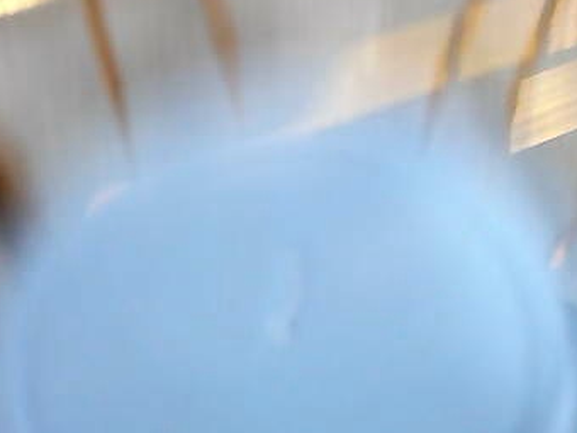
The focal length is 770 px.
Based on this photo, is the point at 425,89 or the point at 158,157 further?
the point at 425,89

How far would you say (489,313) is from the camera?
80 millimetres

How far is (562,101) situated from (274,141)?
0.198 metres

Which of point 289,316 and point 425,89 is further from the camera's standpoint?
point 425,89

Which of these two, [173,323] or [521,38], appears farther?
[521,38]

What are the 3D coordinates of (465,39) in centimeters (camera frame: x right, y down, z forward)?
(6.4, -6.4, 27.4)

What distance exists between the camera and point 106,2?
284 mm

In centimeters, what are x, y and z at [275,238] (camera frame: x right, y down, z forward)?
(-0.1, 0.2, 8.4)

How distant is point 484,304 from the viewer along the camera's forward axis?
0.080 m

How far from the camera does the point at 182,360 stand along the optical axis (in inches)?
3.09

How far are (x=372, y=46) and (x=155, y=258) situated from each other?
205 millimetres

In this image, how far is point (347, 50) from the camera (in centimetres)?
27.2

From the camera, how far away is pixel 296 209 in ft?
0.281

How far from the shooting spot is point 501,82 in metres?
0.266

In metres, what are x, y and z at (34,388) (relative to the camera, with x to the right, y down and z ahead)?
(-0.025, 0.017, 0.078)

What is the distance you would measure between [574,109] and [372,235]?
7.90 inches

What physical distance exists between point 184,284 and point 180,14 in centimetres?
21.7

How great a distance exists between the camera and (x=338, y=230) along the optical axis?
8.4cm

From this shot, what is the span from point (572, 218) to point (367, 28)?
9.9 cm

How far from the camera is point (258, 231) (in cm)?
8.5
